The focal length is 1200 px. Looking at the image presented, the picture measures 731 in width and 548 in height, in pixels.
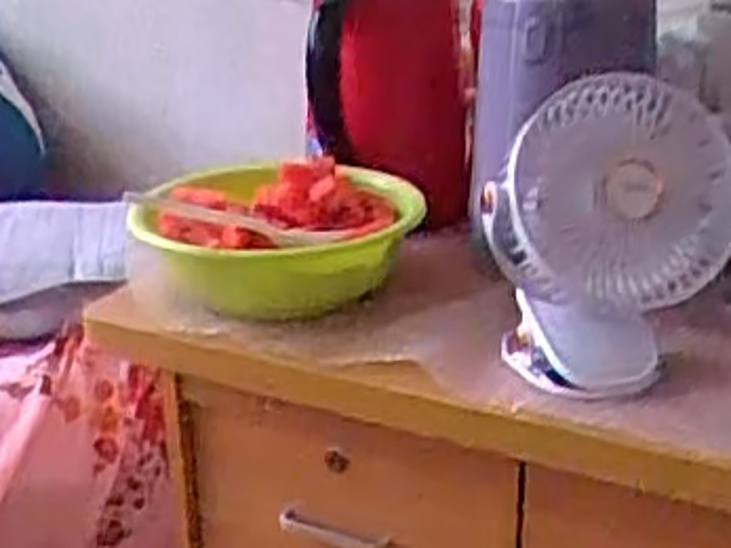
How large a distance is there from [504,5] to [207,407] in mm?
456

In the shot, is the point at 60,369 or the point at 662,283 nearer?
the point at 662,283

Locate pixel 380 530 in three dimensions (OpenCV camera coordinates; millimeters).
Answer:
(13, 222, 1034)

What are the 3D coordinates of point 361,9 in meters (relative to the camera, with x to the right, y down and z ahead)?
(-0.005, -0.298, 1.370)

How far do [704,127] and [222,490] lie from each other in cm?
51.4

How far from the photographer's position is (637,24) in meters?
1.083

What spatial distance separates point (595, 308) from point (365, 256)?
251mm

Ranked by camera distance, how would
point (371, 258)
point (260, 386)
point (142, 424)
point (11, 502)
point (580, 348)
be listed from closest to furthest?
1. point (580, 348)
2. point (260, 386)
3. point (371, 258)
4. point (11, 502)
5. point (142, 424)

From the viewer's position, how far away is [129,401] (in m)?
1.324

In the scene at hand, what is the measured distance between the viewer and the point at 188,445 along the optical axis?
40.77 inches

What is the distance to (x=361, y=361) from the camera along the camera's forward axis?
2.840 ft

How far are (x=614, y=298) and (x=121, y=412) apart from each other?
0.674 meters

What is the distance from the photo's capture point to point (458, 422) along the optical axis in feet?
2.784

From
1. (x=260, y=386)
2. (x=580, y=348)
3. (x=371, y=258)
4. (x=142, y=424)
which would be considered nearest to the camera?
(x=580, y=348)

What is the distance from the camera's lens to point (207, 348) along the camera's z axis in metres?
0.959

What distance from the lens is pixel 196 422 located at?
101.7cm

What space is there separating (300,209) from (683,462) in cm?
47.7

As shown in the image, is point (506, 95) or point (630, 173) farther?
point (506, 95)

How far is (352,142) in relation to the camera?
1.756 m

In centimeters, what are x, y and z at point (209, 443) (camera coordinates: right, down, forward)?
(-13.6, 14.7, 103.4)

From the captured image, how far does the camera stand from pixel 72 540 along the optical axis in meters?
1.253

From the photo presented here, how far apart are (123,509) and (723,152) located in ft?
2.490

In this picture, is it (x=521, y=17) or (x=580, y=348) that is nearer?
(x=580, y=348)
